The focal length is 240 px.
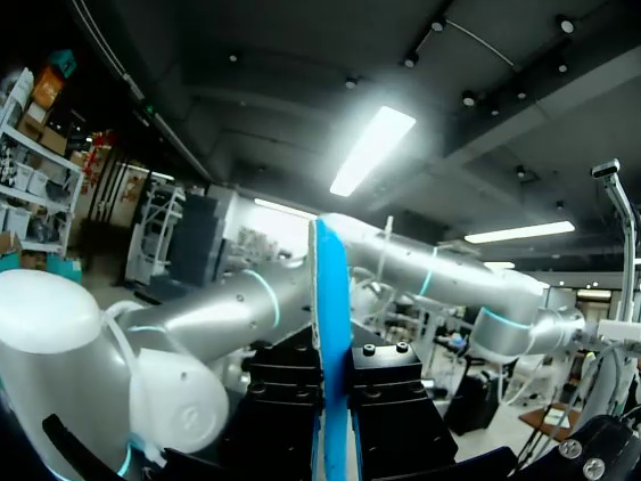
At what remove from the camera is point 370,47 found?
1515 millimetres

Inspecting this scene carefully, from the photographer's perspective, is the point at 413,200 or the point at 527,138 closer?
the point at 527,138

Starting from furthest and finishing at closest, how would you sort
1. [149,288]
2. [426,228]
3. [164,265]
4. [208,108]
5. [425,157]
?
[426,228]
[164,265]
[208,108]
[425,157]
[149,288]

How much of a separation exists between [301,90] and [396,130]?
130.2 cm

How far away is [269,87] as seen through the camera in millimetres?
2333

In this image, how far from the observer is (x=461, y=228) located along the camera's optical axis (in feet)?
13.88

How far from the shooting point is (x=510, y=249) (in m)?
4.09

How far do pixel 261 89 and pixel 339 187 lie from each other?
5.247ft

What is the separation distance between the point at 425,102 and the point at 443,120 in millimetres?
305

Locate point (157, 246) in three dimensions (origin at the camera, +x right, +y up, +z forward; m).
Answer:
(-2.612, -0.105, 3.220)

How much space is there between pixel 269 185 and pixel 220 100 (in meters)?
2.14

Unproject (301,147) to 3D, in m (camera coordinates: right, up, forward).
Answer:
(-0.299, 1.374, 3.392)

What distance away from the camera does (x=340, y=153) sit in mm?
3237

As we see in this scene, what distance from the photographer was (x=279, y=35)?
158.1 centimetres

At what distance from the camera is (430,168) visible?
8.456ft

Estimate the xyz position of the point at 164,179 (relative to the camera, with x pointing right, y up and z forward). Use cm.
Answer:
(-300.5, 114.6, 381.1)

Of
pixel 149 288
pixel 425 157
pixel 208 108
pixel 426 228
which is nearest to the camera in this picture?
pixel 149 288

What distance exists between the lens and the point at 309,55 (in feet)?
5.83

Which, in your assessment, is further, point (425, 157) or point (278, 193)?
point (278, 193)

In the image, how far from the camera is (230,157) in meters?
4.33

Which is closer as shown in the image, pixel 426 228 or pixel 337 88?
pixel 337 88

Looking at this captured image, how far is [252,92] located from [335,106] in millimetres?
1049

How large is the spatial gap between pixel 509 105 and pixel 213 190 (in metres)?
5.11
